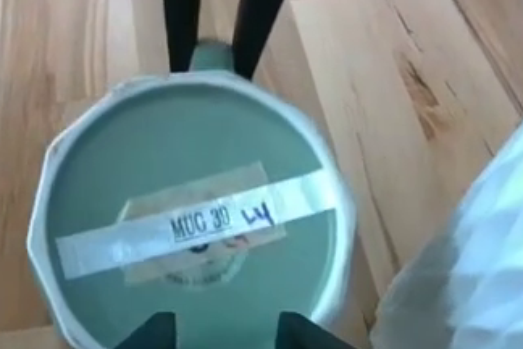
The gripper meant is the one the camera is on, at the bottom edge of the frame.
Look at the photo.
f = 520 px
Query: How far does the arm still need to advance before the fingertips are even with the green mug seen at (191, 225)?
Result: 0.7in.
